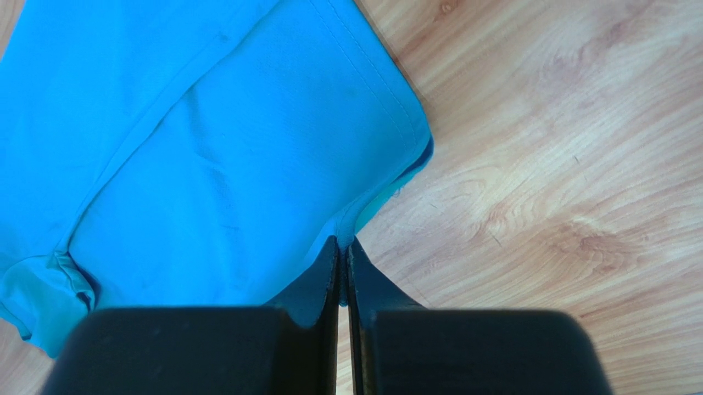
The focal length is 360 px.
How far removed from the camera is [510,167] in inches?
7.20

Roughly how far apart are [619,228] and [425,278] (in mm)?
108

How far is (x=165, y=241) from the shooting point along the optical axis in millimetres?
295

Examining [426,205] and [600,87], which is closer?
[600,87]

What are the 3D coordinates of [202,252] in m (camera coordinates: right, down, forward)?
(-0.116, 0.045, 0.284)

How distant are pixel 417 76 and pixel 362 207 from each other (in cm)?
8.1

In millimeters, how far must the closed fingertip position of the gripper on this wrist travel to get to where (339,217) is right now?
79

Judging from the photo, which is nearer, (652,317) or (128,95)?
(652,317)

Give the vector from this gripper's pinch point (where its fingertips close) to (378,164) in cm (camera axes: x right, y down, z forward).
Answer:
(1.9, -3.5, 5.6)

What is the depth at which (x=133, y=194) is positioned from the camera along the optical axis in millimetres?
284

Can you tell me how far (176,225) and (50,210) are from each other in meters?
0.150

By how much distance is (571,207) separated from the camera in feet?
0.596

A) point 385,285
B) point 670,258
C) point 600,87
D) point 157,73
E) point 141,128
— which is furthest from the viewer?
point 141,128

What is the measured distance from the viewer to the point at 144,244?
0.307 m

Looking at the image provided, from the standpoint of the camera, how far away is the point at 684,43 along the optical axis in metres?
0.142

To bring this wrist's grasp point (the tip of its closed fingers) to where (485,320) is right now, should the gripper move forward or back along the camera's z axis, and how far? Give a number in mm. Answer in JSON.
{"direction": "back", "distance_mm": 117}

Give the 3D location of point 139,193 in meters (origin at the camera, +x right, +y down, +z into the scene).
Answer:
(-0.166, -0.002, 0.281)

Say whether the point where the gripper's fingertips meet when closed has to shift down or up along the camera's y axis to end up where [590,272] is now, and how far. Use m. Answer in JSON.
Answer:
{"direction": "down", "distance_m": 0.025}

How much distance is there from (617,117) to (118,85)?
0.969ft

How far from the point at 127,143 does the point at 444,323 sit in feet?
0.955

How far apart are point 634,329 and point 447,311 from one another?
0.234 meters

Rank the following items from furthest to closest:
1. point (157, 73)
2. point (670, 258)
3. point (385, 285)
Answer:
point (157, 73)
point (670, 258)
point (385, 285)

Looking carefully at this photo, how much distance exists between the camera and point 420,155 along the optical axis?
19.5 centimetres

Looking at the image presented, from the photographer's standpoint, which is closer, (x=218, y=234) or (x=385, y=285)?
(x=385, y=285)

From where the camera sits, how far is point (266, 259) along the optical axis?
265 millimetres

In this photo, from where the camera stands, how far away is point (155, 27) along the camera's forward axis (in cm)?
21.4

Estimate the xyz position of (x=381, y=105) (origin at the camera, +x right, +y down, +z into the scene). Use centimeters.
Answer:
(1.9, -4.9, 19.0)
